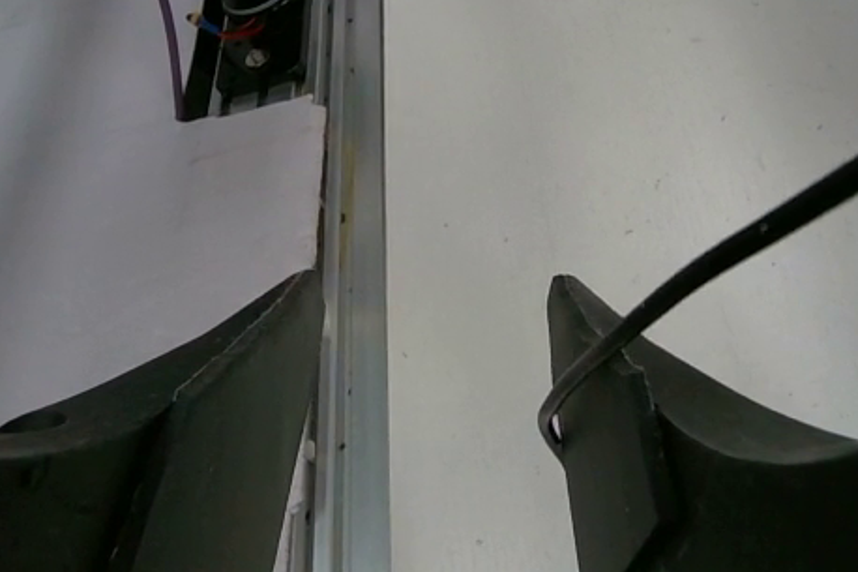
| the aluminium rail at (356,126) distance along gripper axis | 27.4 centimeters. |
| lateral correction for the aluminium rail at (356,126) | Left. |
